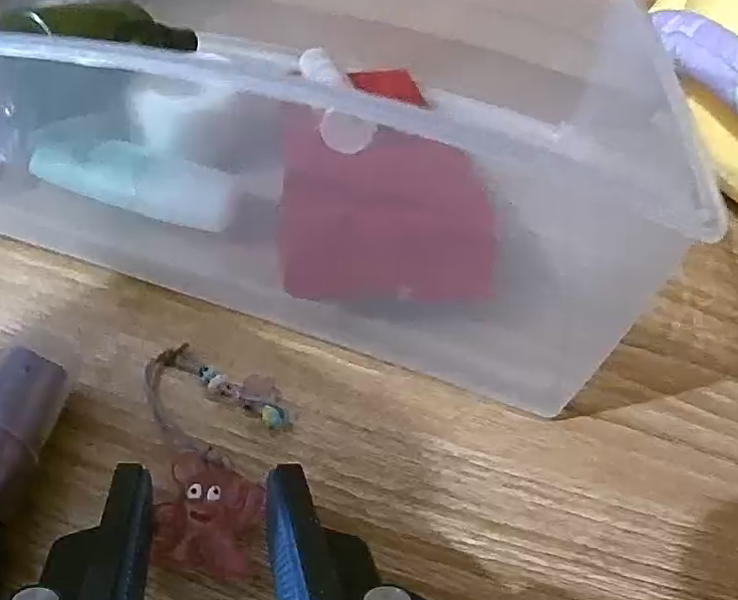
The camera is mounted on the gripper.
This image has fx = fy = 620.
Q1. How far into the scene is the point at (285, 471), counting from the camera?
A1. 109 millimetres

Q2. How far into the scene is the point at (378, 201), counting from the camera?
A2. 121 millimetres

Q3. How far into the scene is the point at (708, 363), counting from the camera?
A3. 182 millimetres

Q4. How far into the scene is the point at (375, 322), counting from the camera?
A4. 150 millimetres

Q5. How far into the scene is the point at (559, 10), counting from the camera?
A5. 224 millimetres

